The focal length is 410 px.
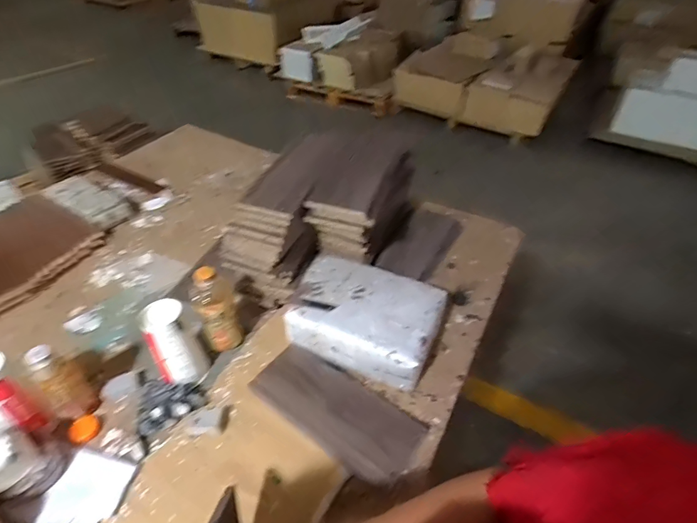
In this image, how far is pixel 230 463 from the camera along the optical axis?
65.8 centimetres

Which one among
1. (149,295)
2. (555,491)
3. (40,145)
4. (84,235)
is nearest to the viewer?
(555,491)

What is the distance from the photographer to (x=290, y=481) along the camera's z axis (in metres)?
0.632

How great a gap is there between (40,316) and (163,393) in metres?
0.377

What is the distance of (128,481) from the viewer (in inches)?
25.14

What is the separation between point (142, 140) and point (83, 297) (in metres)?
1.700

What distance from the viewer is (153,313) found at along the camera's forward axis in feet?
2.225

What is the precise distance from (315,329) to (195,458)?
0.285 metres

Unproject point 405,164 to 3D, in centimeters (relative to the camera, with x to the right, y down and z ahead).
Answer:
(13.6, -23.0, 96.7)

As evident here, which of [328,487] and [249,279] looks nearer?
[328,487]

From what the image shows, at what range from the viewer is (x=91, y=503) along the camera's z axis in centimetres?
61.7

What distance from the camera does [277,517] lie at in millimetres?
616

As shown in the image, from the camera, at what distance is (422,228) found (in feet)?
3.410

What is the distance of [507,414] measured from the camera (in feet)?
5.861

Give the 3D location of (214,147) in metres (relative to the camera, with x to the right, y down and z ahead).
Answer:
(-0.553, -0.470, 1.680)

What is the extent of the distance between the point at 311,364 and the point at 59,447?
1.409 ft

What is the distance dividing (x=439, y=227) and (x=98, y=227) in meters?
0.884

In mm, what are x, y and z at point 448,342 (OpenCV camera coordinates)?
(206, 167, 836)

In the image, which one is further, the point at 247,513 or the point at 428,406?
the point at 428,406

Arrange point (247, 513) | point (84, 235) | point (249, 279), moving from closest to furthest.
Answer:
point (247, 513) < point (249, 279) < point (84, 235)

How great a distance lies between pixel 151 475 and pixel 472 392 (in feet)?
4.842

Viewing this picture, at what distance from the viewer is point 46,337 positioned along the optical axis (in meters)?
0.835

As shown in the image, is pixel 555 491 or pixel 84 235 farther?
pixel 84 235
